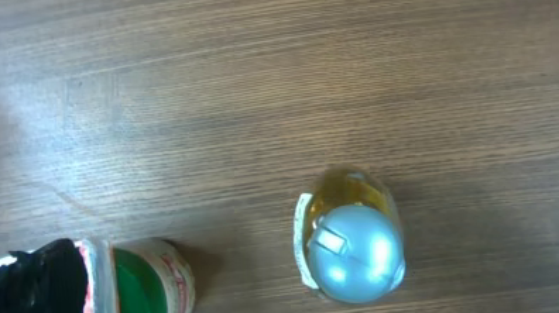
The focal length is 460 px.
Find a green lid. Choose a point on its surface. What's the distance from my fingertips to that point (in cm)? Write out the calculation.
Where the fingertips would meet: at (321, 264), depth ≈ 9.5 cm
Green lid: at (141, 291), depth ≈ 22.1 cm
Forward = object depth - fingertip depth = 22.1 - 9.5 = 12.6 cm
Right of the fingertips ≈ -8.8 cm
Down from the fingertips ≈ 5.8 cm
Straight-line distance = √(forward² + right² + down²) = √(12.6² + (-8.8)² + 5.8²) = 16.4 cm
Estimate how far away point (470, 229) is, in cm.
30.8
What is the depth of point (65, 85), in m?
0.33
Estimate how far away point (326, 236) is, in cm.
14.9
